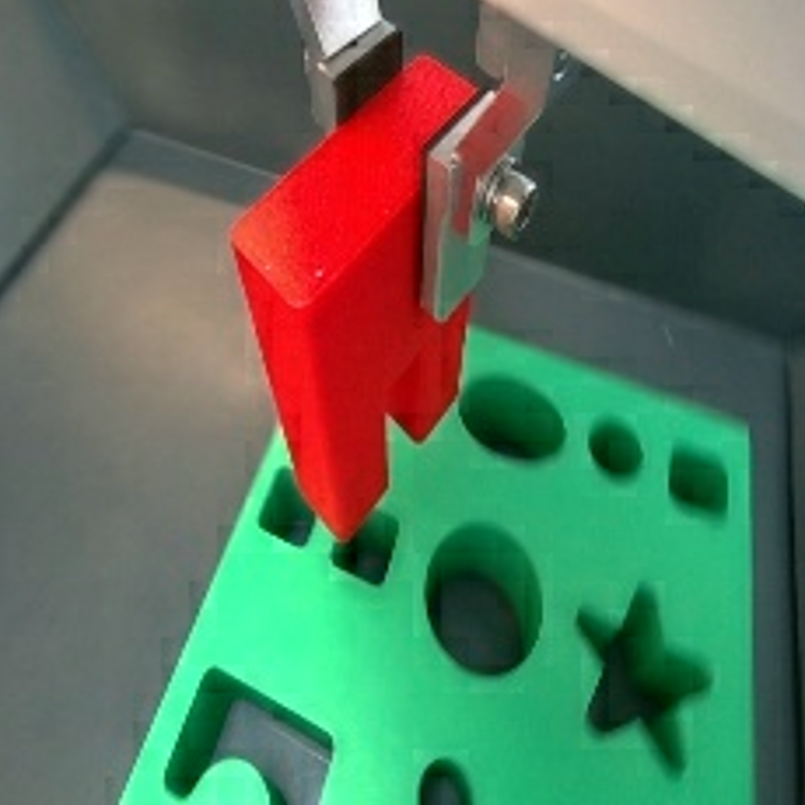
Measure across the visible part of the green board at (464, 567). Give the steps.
Real span ≈ 24.3 cm
Edge pixels: (222, 567), (750, 567)
Span in pixels = 750 − 222 = 528 px
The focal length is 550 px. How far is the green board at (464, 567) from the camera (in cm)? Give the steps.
Depth = focal length × real span ÷ span in pixels = 550 × 24.3 ÷ 528 = 25.3 cm
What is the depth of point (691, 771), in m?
0.212
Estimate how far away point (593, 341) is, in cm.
36.7
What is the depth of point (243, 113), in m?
0.433
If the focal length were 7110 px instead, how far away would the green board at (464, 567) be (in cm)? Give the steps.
Depth = focal length × real span ÷ span in pixels = 7110 × 24.3 ÷ 528 = 327.2 cm
